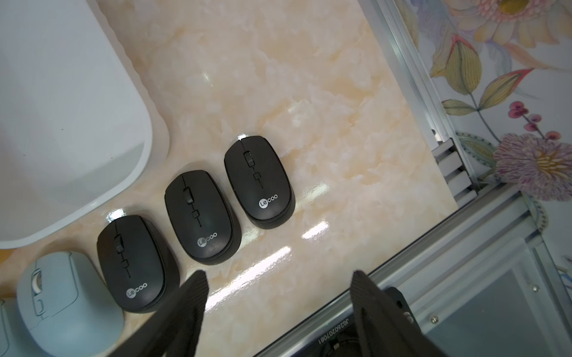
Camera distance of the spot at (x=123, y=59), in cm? Roughly 16.4 centimeters from the viewpoint.
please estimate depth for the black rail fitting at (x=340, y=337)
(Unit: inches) About 9.6 inches.
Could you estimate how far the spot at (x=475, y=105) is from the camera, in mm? The camera is 273 millimeters from the spot at (x=475, y=105).
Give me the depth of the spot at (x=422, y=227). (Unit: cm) Close to 25.9 centimeters.
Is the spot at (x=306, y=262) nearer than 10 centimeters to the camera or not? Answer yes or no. No.
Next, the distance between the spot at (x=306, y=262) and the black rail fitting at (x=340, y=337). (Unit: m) I'd say 0.097 meters.
